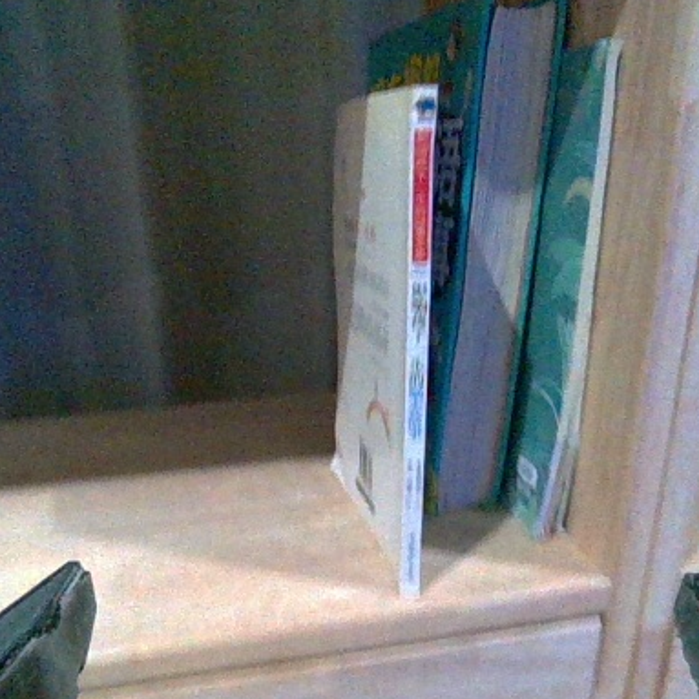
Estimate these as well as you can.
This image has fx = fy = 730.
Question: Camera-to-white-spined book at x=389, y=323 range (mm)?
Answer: 290 millimeters

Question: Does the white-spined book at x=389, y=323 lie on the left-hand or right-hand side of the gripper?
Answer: right

